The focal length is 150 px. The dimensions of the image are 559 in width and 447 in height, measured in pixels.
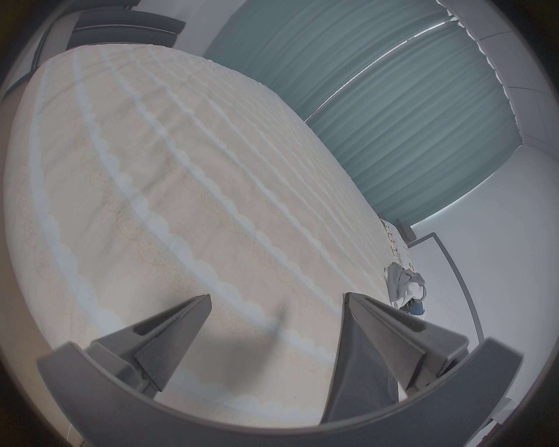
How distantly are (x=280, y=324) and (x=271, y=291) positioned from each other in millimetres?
36

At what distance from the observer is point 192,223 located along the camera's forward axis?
0.419 feet

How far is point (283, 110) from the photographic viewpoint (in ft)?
2.388

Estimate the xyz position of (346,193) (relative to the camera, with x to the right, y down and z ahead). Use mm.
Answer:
(322, -143, 673)

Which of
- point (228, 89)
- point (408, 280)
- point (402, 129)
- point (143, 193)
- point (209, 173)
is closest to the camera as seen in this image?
point (143, 193)

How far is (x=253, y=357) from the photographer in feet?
0.335

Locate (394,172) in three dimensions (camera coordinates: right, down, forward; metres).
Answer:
(1.213, -0.533, 1.286)

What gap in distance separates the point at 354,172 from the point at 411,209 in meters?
0.841

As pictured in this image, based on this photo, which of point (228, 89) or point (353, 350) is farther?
point (228, 89)

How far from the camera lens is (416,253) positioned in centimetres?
115.3

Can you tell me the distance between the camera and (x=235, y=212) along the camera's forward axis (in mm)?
171

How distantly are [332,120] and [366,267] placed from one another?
145.7 centimetres

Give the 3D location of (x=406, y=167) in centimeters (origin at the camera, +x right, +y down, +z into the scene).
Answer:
(132.0, -58.1, 120.8)

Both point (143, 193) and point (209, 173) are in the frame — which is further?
point (209, 173)

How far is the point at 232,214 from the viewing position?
0.547ft

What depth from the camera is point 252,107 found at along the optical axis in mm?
404

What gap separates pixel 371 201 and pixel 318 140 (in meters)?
1.021

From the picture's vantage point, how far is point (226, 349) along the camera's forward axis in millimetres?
93

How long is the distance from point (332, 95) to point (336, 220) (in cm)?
145.5

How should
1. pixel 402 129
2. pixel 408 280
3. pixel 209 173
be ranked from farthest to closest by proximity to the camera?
pixel 402 129 > pixel 408 280 > pixel 209 173

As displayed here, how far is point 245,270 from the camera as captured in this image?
5.66 inches

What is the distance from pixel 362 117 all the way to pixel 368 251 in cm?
137.6

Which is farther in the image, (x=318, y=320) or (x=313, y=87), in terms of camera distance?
(x=313, y=87)
